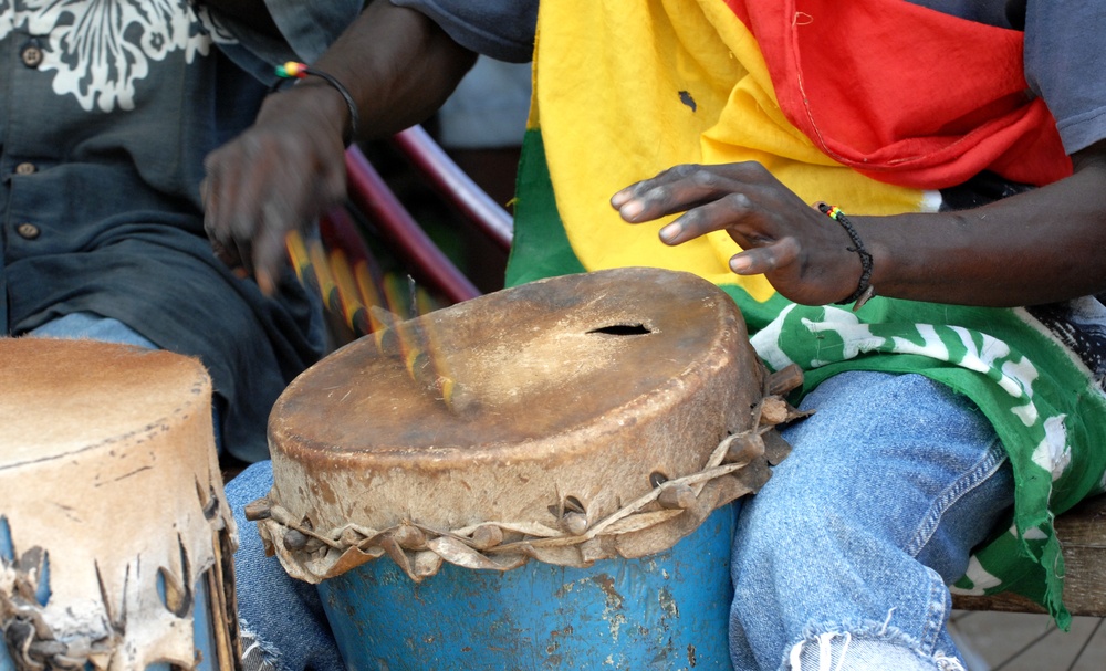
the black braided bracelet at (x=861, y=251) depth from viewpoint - 4 feet
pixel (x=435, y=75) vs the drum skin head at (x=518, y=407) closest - the drum skin head at (x=518, y=407)
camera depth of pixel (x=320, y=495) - 4 feet
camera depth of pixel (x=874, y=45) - 4 feet
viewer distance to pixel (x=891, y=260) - 4 feet
